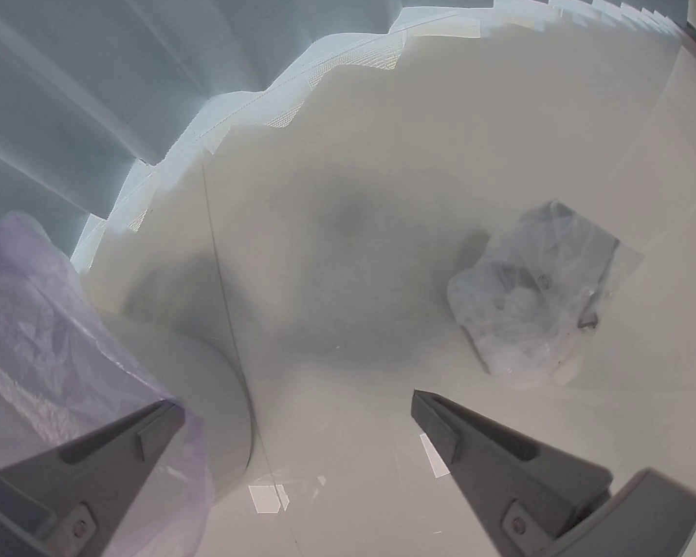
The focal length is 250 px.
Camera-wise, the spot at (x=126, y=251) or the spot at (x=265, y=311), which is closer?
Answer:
The spot at (x=265, y=311) is the nearer one.
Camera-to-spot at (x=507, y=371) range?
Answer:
Roughly 153 millimeters from the viewpoint.
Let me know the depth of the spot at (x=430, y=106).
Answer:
I'd estimate 257 millimeters.
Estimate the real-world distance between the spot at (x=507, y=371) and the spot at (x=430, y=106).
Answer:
Close to 277 millimeters.
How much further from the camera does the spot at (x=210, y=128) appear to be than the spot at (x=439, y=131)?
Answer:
Around 109 millimeters, I think.
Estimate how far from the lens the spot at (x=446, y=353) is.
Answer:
About 185 millimeters from the camera.
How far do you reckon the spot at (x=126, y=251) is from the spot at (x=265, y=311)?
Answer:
Close to 290 millimeters.
